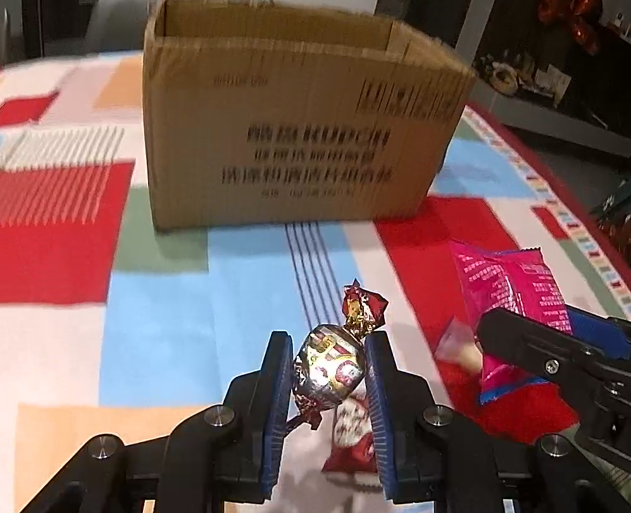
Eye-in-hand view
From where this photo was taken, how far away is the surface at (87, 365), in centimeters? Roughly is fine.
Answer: about 20 centimeters
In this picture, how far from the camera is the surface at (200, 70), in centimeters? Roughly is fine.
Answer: about 20 centimeters
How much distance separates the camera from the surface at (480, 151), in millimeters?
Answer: about 509 millimeters
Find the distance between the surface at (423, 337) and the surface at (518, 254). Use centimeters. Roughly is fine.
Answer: about 12 centimeters
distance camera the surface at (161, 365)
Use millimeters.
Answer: about 215 millimeters
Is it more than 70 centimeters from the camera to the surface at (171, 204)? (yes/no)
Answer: no
